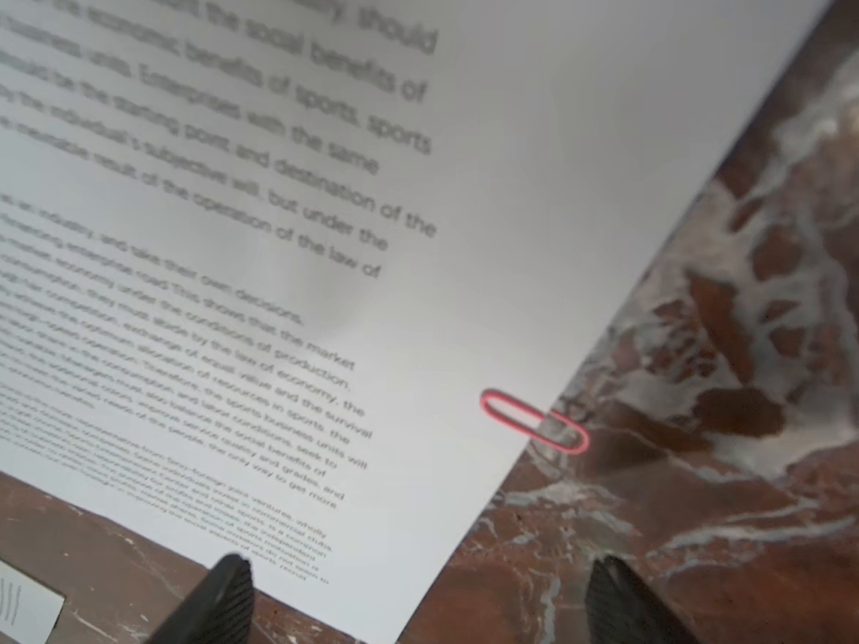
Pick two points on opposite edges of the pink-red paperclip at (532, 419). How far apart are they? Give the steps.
Real size: about 2.4 cm
Endpoints: (480, 396), (589, 445)
Apparent size = sqrt((589 - 480)^2 + (445 - 396)^2) = 120 px
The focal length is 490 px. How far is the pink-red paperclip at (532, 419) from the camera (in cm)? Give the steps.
Depth = focal length * real size / apparent size = 490 * 2.4 / 120 = 9.8 cm
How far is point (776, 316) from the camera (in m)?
0.07
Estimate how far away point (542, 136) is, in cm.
6.8
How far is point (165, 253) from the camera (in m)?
0.10
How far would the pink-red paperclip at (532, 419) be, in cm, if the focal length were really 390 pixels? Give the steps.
Depth = focal length * real size / apparent size = 390 * 2.4 / 120 = 7.8 cm
